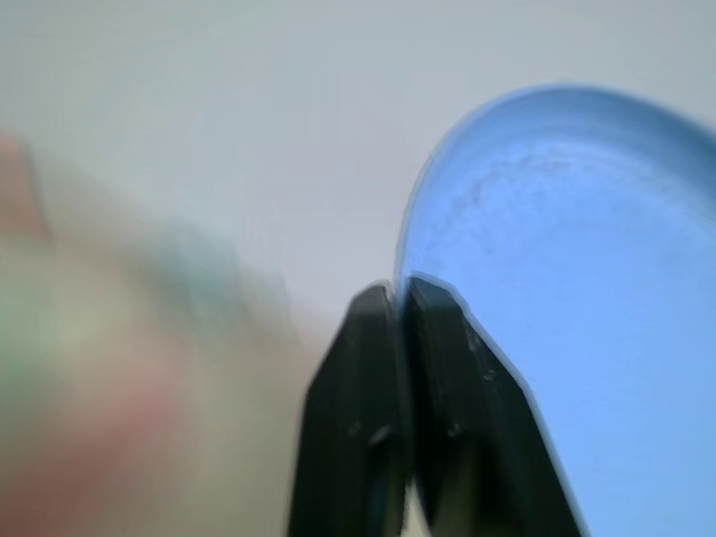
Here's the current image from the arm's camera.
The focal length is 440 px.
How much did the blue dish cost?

I can't tell the dish's price from the photo.

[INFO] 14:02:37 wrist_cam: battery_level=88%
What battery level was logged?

88%

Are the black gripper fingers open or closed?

Closed on the dish's rim

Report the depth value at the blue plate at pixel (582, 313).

13.3 cm

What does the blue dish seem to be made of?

Probably plastic

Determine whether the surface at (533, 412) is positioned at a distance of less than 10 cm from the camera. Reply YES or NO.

YES

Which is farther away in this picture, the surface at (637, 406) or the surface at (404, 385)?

the surface at (637, 406)

